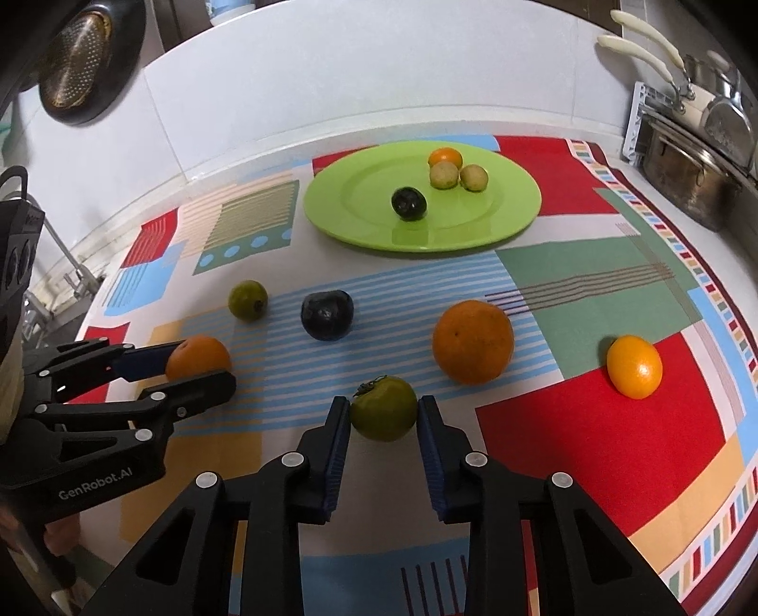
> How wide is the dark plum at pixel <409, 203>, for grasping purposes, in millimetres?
28 mm
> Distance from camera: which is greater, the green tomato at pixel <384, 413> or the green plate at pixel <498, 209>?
the green plate
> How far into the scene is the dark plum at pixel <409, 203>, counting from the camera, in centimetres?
20.7 cm
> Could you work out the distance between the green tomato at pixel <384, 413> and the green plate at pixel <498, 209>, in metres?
0.193 m
